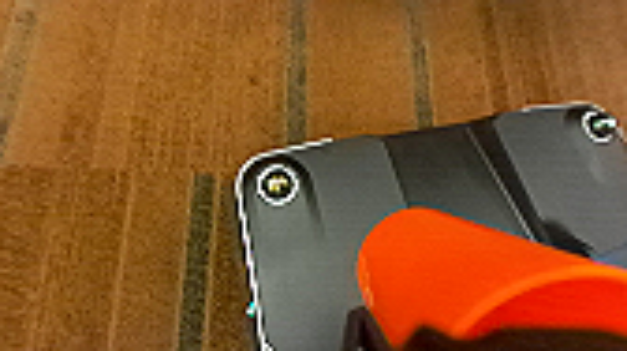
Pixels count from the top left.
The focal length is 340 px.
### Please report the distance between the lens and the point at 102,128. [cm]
roughly 72.5 centimetres

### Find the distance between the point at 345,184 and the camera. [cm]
roughly 47.3 centimetres

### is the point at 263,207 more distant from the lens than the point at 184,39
no

